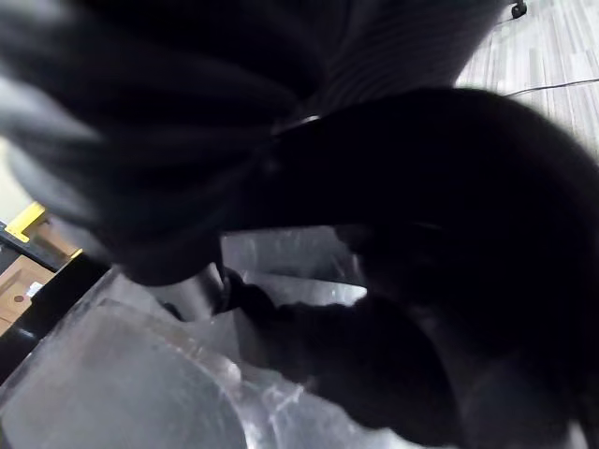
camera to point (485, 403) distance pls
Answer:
about 76 millimetres
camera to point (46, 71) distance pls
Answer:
about 45 millimetres
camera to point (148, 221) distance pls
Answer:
about 72 millimetres
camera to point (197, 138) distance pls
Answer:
about 60 millimetres
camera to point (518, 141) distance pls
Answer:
about 66 millimetres
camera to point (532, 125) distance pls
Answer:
about 65 millimetres
